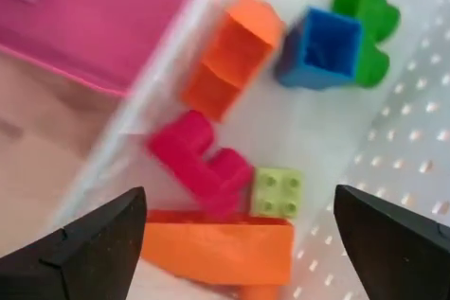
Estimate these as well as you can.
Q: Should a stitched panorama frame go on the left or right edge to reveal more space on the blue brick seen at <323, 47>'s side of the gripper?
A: Right
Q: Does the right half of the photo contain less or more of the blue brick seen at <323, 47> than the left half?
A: More
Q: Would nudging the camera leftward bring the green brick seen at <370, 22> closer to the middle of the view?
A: No
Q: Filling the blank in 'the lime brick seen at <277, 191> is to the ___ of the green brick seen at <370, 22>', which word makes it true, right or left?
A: Left
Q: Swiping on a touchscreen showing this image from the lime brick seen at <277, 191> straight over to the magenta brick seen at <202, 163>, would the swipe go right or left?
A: Left
